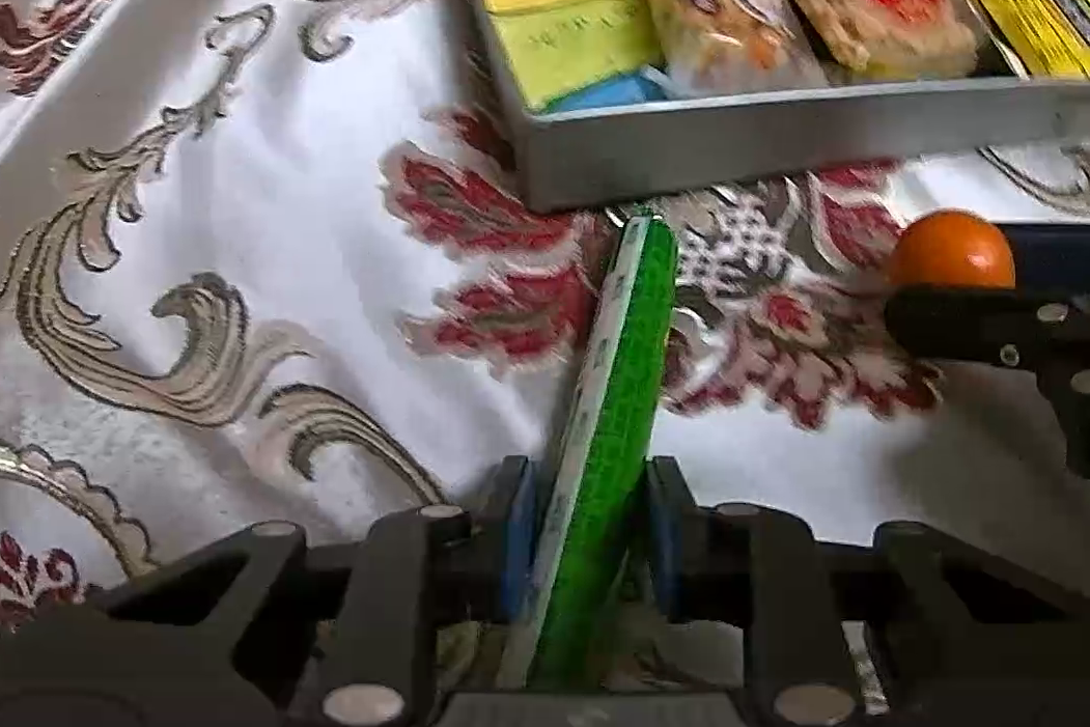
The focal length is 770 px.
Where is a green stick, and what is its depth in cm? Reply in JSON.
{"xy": [614, 406], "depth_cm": 14.9}
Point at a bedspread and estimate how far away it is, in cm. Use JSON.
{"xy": [168, 156], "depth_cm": 20.5}
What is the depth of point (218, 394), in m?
0.160
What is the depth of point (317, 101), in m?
0.226
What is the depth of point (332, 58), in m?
0.244
